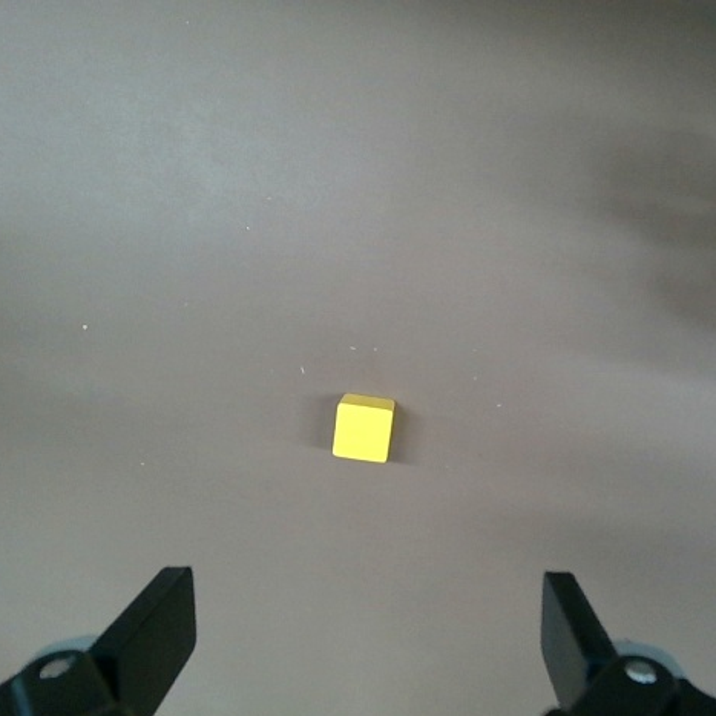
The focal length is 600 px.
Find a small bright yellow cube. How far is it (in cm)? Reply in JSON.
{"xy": [364, 426], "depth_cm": 53.6}
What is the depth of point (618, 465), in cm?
57.4
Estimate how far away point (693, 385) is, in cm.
55.8
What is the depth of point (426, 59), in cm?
52.2
